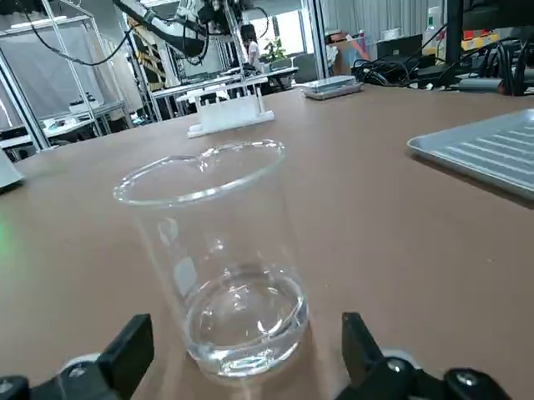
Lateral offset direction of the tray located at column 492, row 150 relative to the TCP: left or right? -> Looks like right.
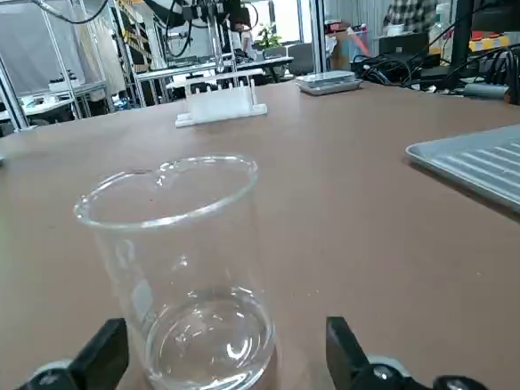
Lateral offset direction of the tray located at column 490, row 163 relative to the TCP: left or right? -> Looks like right.
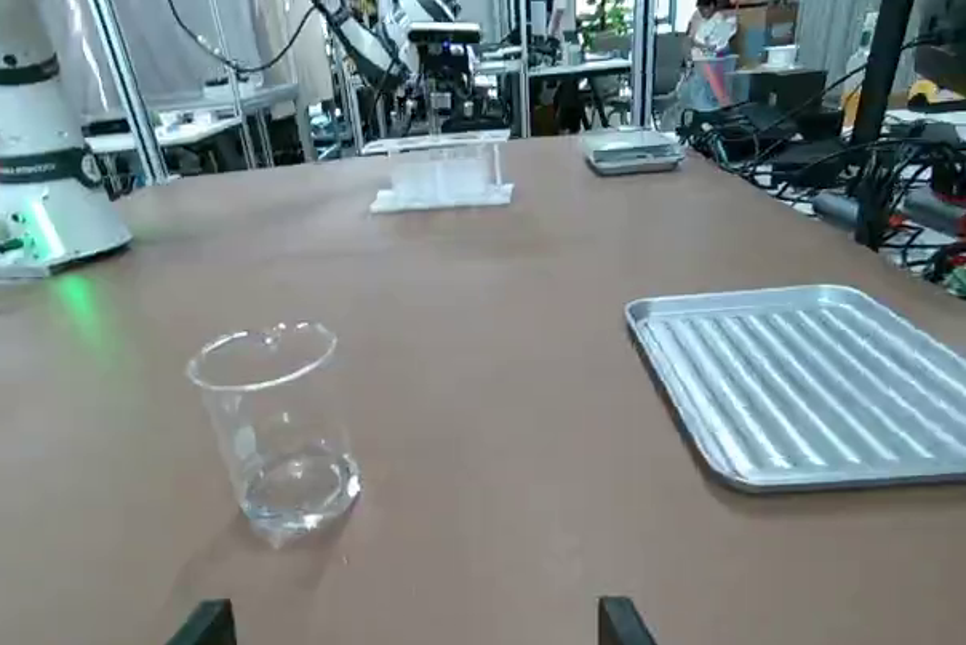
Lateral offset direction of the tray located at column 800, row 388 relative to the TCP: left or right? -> Looks like right.
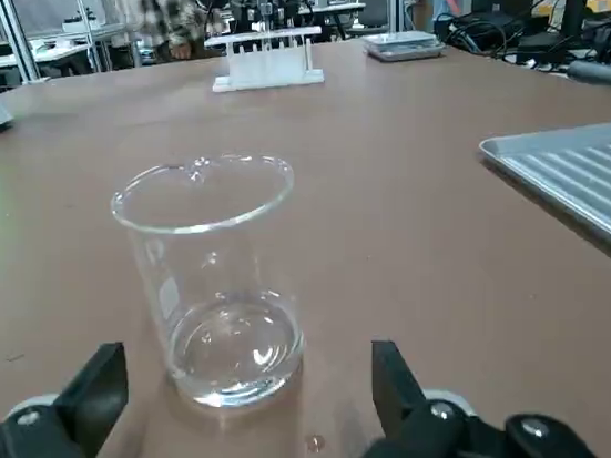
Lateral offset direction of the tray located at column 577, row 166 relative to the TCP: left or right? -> Looks like right.
